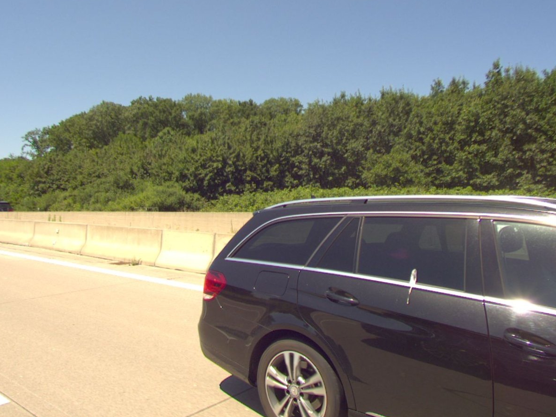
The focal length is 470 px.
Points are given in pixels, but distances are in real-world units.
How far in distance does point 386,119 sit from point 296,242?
172ft

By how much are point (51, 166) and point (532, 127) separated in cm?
6748

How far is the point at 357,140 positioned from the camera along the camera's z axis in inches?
2217

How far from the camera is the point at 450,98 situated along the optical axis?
53.7 meters

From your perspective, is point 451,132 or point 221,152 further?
point 221,152

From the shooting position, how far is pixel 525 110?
4621 cm

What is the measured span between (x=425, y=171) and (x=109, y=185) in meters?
37.4

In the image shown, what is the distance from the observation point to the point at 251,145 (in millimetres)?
60945

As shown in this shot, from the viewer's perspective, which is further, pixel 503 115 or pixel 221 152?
pixel 221 152

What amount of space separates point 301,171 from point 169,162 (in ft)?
54.6

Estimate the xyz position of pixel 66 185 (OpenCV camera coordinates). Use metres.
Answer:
(-33.05, -3.51, 71.61)

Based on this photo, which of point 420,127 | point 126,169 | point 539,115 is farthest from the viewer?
point 126,169

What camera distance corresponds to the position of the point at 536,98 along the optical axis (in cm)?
4523

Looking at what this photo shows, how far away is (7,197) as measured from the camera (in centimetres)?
7760

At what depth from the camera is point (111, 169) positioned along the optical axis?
65.3m

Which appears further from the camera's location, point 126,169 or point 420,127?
point 126,169

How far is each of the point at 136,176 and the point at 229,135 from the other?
15.6m

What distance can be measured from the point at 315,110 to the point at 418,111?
17112 mm

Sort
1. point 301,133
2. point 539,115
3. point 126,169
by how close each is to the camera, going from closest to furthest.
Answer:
point 539,115
point 301,133
point 126,169

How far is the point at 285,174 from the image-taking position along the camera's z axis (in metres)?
60.8

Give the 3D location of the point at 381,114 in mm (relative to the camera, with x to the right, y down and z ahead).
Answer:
(12186, -10881, 55578)

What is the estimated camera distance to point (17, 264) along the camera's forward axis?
11.2m

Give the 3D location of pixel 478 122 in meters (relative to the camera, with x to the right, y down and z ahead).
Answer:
(20.25, -8.51, 47.98)
